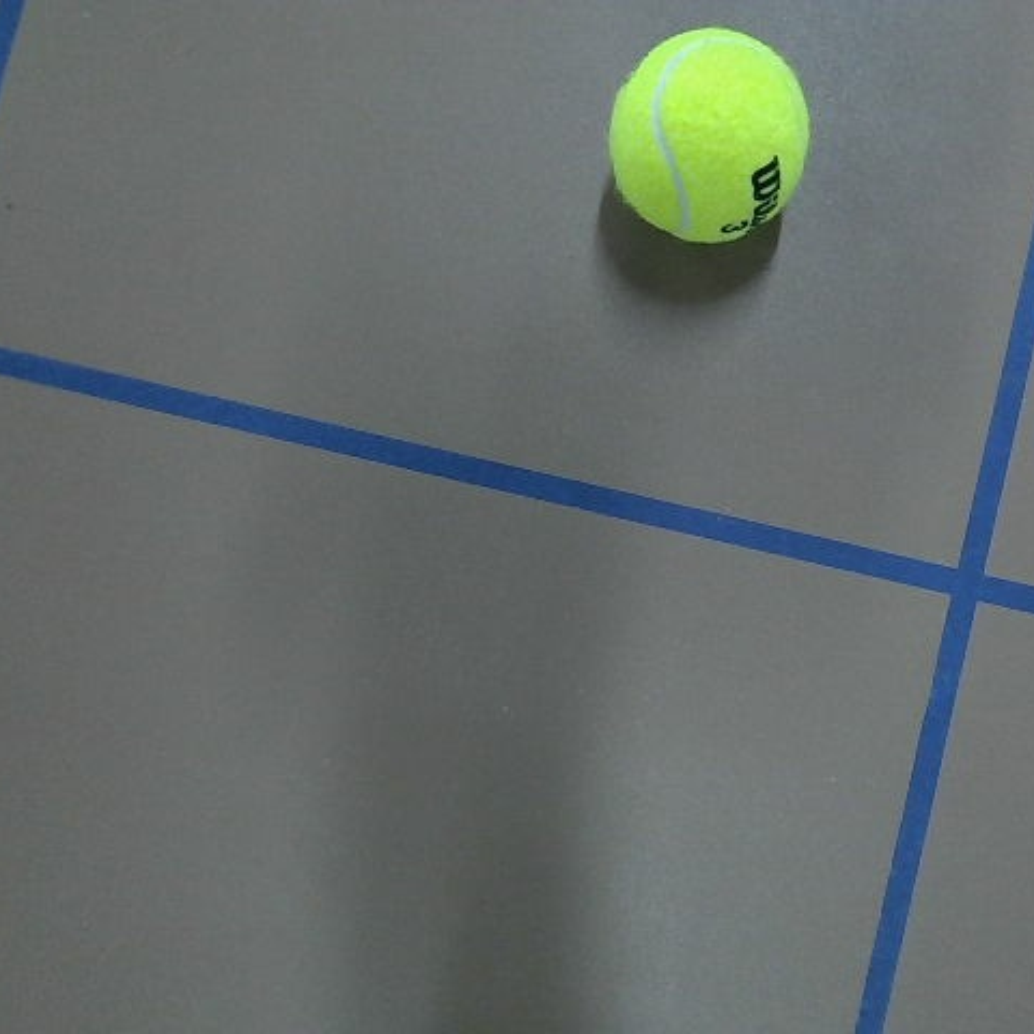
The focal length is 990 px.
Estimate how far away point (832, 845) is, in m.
0.368
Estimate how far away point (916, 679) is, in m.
0.371
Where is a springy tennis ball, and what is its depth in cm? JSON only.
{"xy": [711, 132], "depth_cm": 31.6}
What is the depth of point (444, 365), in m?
0.372
